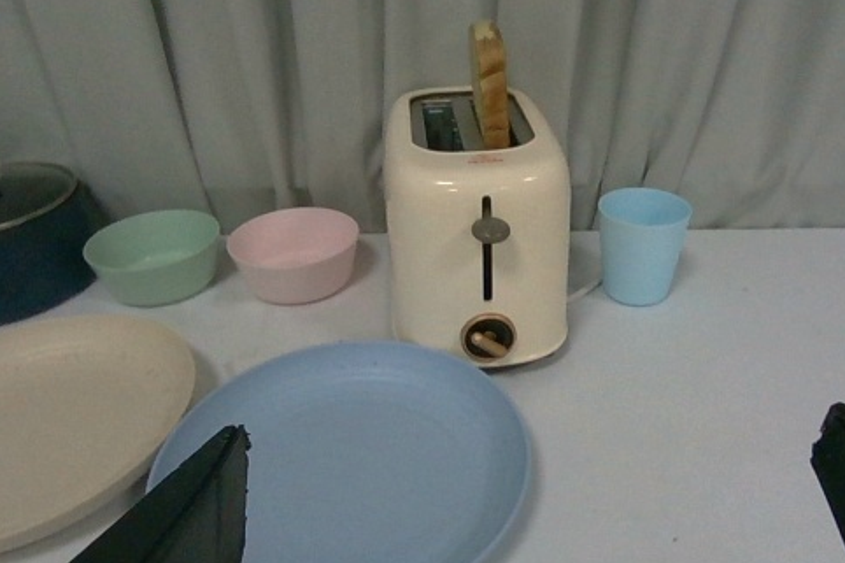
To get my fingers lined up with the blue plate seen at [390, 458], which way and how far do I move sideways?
Left: 4.6 cm.
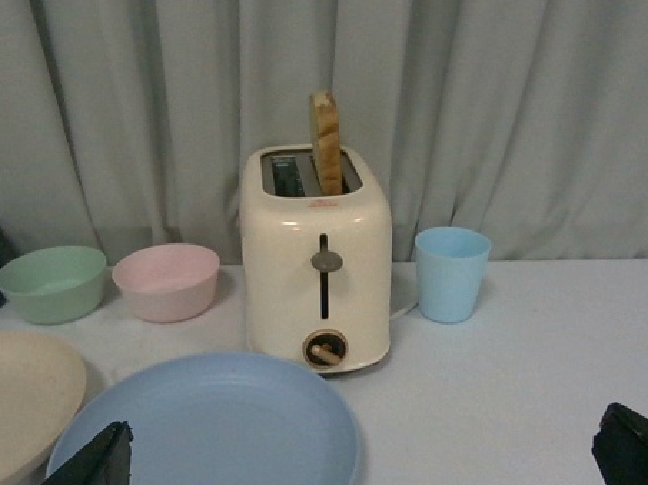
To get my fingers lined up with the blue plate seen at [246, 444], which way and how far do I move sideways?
Left: 4.7 cm.
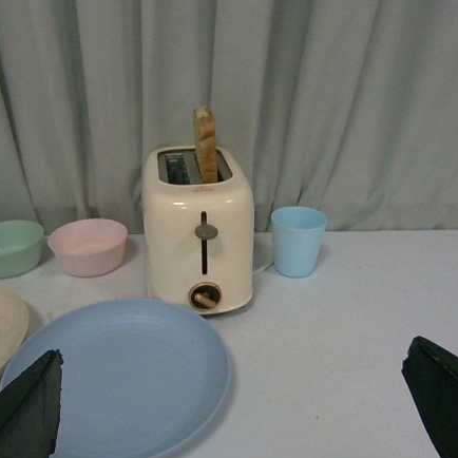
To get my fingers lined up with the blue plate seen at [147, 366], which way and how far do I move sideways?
Left: 4.7 cm.
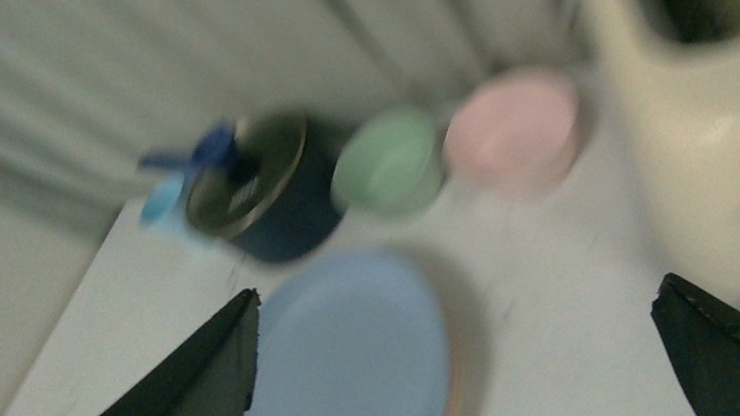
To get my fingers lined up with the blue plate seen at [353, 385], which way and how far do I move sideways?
Left: 4.4 cm.
